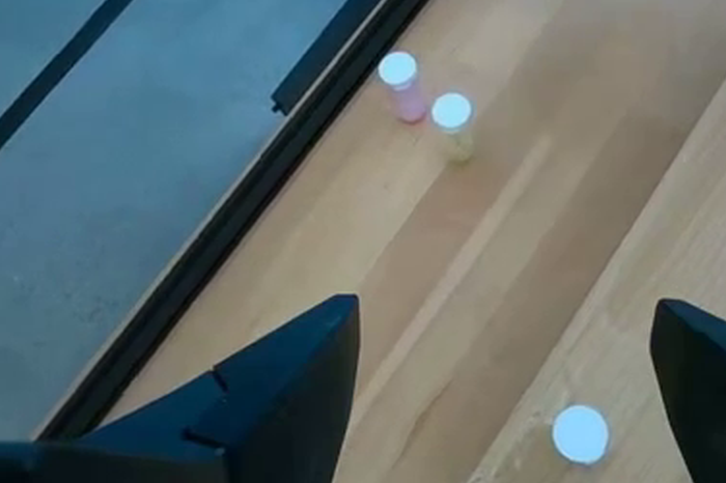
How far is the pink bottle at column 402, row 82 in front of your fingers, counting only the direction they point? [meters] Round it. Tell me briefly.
0.35 metres ahead.
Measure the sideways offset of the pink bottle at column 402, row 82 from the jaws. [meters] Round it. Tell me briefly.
0.05 metres left.
